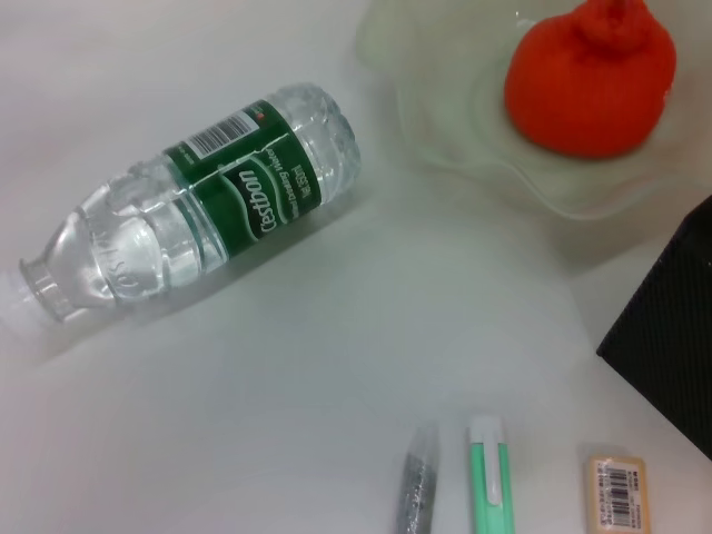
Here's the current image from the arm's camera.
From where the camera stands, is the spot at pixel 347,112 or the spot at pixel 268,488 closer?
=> It's the spot at pixel 268,488.
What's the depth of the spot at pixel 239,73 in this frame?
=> Around 41.2 centimetres.
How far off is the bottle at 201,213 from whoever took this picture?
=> Somewhere near 29.9 centimetres.
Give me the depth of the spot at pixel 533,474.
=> It's about 28.6 centimetres away.
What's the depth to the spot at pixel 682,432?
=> I'd estimate 29.2 centimetres.
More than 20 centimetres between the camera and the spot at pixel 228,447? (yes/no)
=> Yes.
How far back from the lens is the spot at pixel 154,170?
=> I'd estimate 30.2 centimetres.
